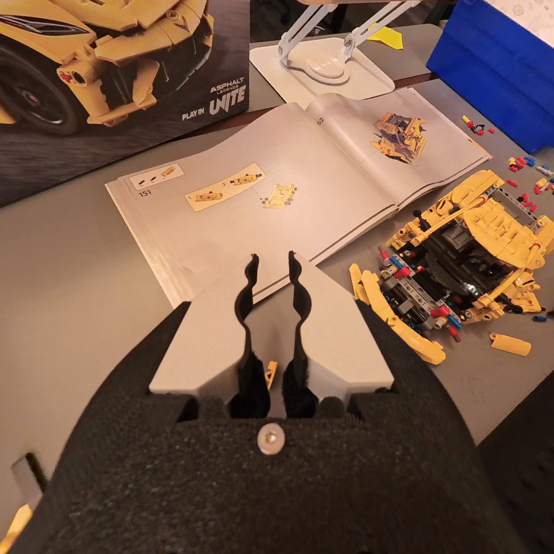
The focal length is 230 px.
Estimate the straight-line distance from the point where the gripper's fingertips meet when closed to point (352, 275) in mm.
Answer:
121

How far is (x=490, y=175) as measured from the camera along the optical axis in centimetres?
28.2

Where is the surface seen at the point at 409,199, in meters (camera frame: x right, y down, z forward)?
(0.155, -0.090, 0.272)

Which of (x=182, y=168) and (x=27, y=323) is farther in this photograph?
(x=182, y=168)

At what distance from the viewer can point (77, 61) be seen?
0.18 metres

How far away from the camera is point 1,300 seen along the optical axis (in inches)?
7.39

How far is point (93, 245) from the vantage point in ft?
0.71

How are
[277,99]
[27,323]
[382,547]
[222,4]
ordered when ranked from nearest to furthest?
1. [382,547]
2. [27,323]
3. [222,4]
4. [277,99]

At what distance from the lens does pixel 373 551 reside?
37 millimetres

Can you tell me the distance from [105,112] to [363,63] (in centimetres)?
44.7

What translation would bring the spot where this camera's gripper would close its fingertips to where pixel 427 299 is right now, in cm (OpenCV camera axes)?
(14.8, 3.7, 7.6)

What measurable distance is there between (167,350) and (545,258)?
1.505 ft

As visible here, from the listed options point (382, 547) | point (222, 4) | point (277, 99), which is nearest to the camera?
point (382, 547)

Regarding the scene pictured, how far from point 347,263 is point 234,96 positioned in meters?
0.25

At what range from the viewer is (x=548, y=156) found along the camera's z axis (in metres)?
0.41

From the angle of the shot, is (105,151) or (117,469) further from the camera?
(105,151)

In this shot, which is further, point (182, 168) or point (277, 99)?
point (277, 99)

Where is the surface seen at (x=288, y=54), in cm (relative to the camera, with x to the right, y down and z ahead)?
(1.8, -34.5, 36.0)

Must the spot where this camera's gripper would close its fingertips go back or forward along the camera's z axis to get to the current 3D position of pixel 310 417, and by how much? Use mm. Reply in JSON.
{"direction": "forward", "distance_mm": 38}

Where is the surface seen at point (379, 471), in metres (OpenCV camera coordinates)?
(0.020, 0.038, 0.045)

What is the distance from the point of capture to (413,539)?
0.04 meters

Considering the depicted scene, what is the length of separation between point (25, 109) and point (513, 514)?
47.7 cm

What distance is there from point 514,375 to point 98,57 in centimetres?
47.7

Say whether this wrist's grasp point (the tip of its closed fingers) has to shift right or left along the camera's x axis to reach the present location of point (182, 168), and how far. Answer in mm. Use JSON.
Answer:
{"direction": "left", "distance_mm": 107}

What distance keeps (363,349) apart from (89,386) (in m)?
0.21

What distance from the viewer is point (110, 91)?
20.7 centimetres

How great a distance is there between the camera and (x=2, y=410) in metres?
0.16
